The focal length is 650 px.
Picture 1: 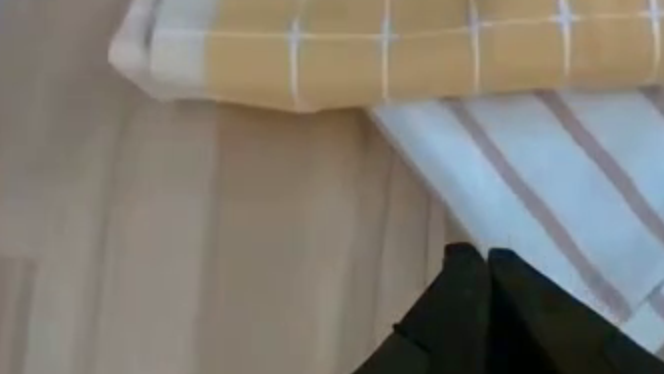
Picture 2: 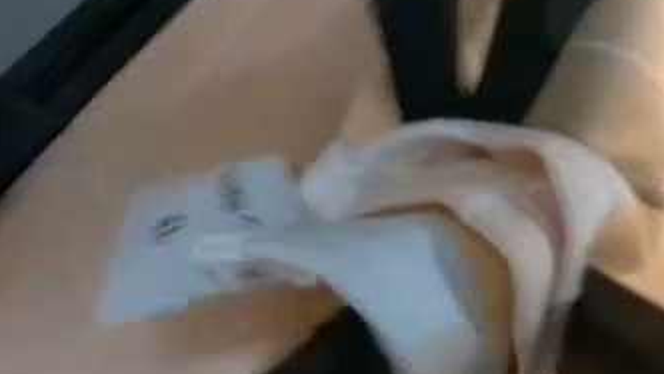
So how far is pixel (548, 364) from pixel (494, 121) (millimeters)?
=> 39
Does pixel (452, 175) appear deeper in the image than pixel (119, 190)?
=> no
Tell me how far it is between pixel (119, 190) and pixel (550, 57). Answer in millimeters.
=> 102
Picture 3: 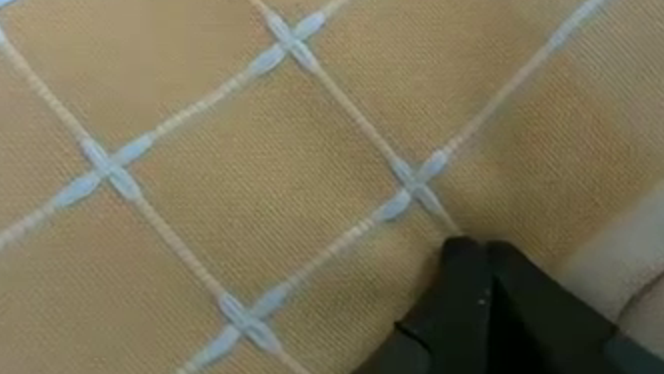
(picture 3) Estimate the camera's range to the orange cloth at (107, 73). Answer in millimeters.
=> 120
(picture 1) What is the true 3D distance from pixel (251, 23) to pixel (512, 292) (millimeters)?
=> 194
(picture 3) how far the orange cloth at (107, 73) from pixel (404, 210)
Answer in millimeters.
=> 57
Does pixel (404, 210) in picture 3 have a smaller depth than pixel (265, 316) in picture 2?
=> yes
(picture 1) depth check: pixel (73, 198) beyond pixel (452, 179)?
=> yes
